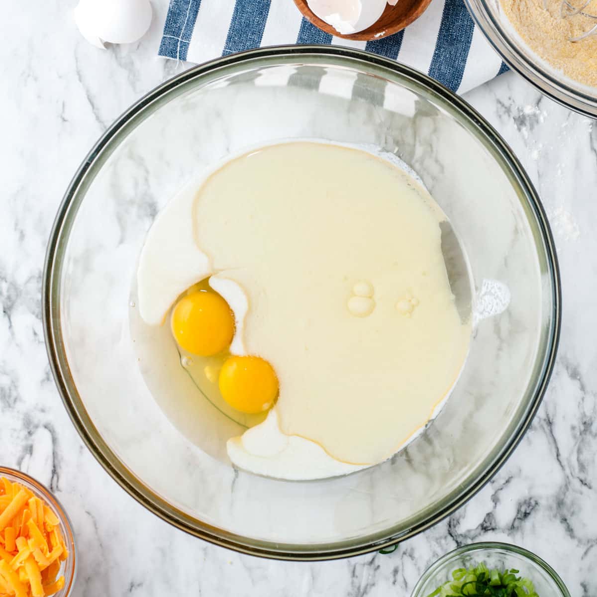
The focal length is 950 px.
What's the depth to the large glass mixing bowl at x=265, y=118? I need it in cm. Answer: 48.4 cm.
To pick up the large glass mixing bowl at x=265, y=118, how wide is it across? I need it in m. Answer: 0.260 m.
